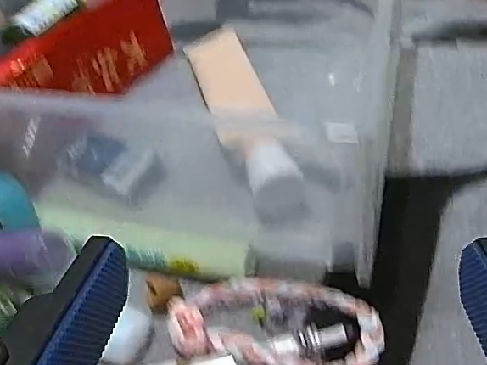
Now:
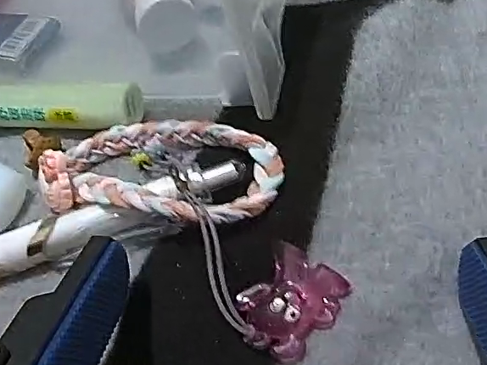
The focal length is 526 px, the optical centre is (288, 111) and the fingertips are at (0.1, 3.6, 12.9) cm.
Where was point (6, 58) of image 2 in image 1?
[113, 187]
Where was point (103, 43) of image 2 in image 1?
[209, 190]
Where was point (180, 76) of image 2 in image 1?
[284, 234]
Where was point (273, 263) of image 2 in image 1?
out of view
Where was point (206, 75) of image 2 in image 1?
[310, 239]
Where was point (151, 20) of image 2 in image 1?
[267, 190]
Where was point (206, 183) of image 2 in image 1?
[323, 345]
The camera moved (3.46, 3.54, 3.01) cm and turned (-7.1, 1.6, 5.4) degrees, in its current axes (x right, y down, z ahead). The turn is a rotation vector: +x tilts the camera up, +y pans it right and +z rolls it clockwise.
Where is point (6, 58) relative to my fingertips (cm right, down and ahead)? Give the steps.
Match in image 1: (113, 187)
Lens distortion: too large to triangulate
Estimated depth ≈ 16.7 cm
Right of the camera ≈ -10.0 cm
Down from the camera ≈ -1.9 cm
From the fingertips = (right, down, depth) − fingertips = (-10.0, -1.9, 16.7) − (0.1, 3.6, 12.9) = (-10.1, -5.5, 3.8) cm
If I closed now, would that point be between the fingertips? no
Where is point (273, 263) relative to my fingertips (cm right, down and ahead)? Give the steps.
Match in image 1: out of view, so can't triangulate
Estimated depth ≈ 12.7 cm
Right of the camera = (x − centre x) × depth ÷ focal length = (273 − 288) × 12.7 ÷ 526 = -0.4 cm
Down from the camera = (y − centre y) × depth ÷ focal length = (263 − 111) × 12.7 ÷ 526 = 3.7 cm
From the fingertips = (right, down, depth) − fingertips = (-0.4, 3.7, 12.7) − (0.1, 3.6, 12.9) = (-0.5, 0.1, -0.2) cm
If I closed now, would that point be between the fingertips? yes
